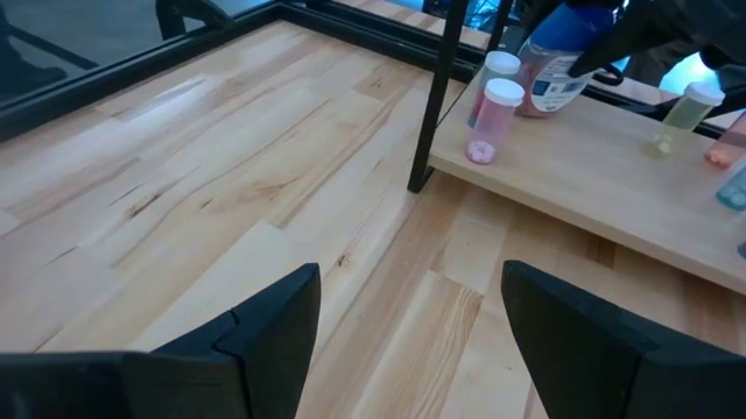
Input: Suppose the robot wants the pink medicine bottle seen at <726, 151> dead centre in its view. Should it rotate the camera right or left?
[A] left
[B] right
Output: B
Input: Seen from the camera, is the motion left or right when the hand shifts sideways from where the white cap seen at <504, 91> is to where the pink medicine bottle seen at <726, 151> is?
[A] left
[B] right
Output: B
